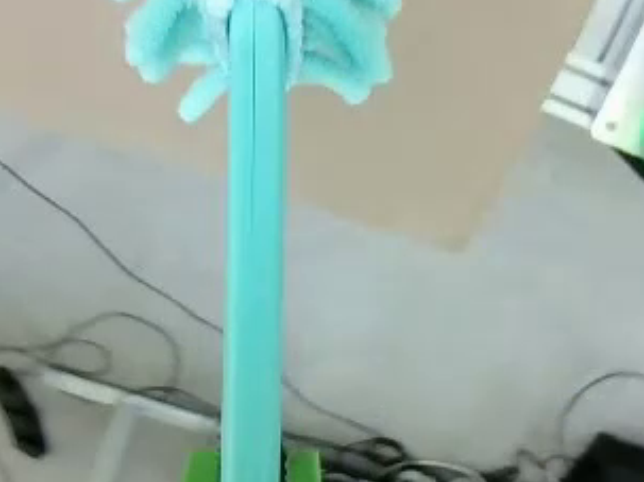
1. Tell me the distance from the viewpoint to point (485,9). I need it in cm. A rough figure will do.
47
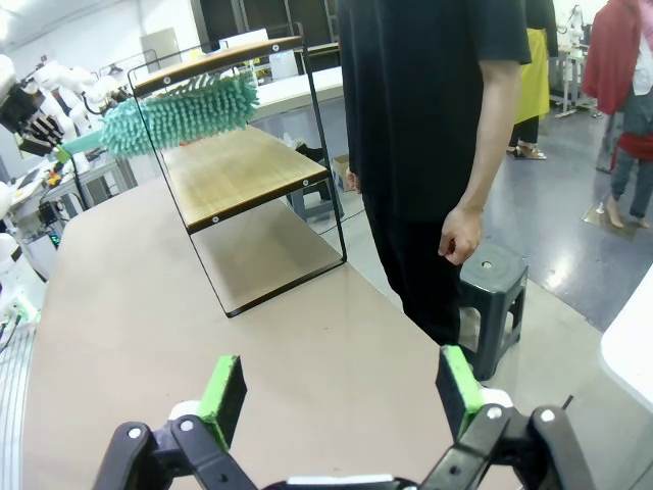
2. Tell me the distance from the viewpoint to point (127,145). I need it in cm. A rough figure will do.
56
